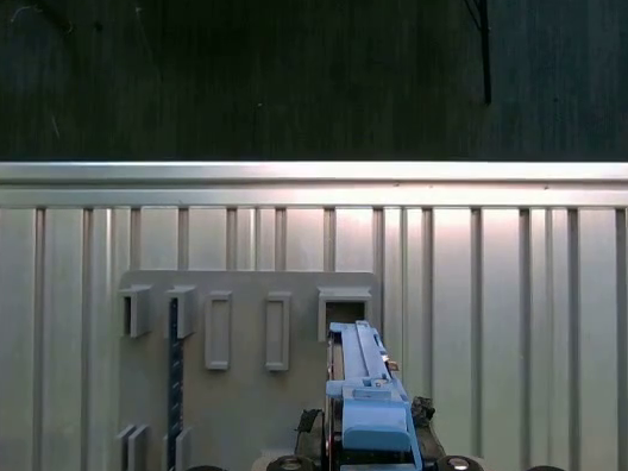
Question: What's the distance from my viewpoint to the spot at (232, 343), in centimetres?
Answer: 37.4 centimetres

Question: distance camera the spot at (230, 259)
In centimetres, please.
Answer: 38.5 centimetres

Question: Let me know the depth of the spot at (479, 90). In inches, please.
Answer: 47.1 inches

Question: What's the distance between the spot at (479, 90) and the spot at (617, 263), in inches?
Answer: 36.8 inches

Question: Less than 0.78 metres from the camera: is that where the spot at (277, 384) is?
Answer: yep

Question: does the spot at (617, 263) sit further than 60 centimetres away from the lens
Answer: nope

